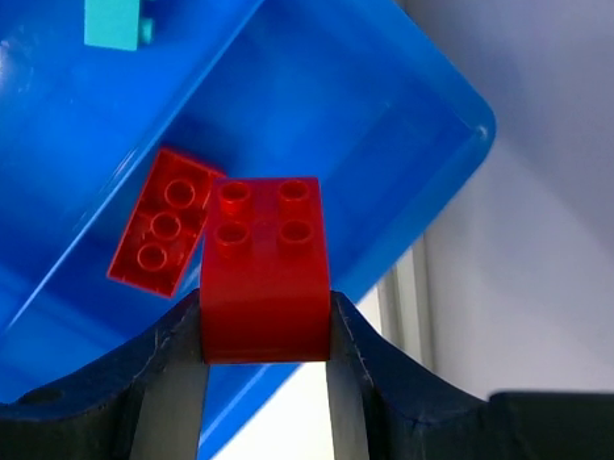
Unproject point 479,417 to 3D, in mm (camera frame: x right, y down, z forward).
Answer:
(12, 13, 37)

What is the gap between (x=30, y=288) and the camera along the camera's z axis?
0.785ft

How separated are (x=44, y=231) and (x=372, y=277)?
0.513ft

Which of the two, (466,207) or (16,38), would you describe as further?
(466,207)

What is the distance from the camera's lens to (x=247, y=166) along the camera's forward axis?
0.248 m

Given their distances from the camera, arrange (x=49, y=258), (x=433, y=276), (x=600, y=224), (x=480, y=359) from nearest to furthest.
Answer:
(x=600, y=224)
(x=49, y=258)
(x=480, y=359)
(x=433, y=276)

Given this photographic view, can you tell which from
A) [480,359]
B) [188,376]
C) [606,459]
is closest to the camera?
[606,459]

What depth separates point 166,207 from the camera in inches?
8.97

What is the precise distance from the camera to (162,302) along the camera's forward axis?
0.262 metres

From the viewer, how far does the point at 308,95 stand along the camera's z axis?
0.241 metres

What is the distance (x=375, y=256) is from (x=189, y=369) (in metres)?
0.096

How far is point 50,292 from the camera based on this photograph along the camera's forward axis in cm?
24.4

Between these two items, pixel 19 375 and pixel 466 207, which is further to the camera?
pixel 466 207

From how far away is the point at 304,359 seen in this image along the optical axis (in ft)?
0.451

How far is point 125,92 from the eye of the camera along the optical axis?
0.739ft

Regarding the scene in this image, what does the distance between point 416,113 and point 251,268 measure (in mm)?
116

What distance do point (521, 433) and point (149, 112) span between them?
0.735 ft

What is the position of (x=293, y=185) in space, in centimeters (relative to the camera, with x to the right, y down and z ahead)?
(-0.4, -1.3, 15.5)

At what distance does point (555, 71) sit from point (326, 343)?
4.54 inches

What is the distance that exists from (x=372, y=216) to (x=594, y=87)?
3.26 inches

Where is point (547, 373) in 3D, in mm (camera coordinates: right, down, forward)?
(99, 59, 214)

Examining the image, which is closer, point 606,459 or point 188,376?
point 606,459

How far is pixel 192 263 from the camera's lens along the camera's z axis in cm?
24.3
